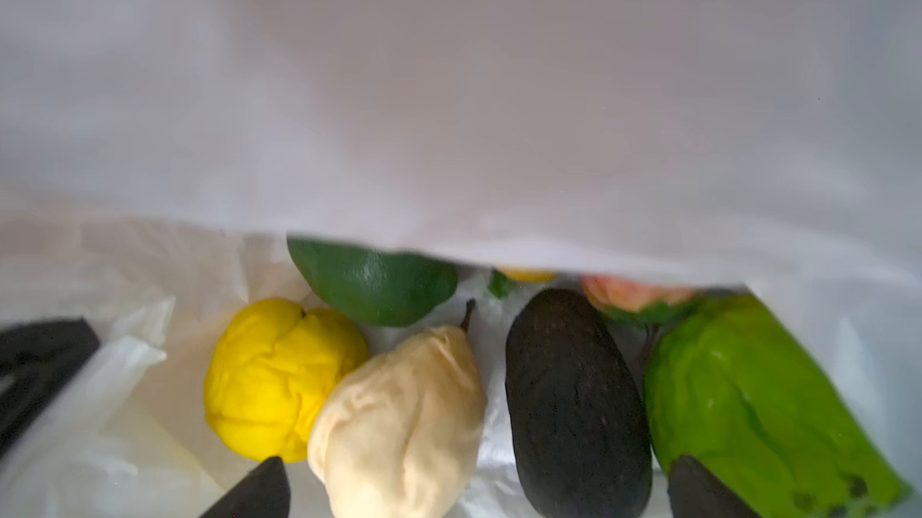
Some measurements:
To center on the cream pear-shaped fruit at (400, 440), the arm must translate left.
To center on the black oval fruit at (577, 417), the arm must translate right.
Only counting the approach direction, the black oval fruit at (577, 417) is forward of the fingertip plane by 3.6 centimeters.
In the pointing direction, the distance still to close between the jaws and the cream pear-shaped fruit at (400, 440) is 3.4 centimeters.
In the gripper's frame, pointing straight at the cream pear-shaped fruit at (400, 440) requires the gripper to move down.
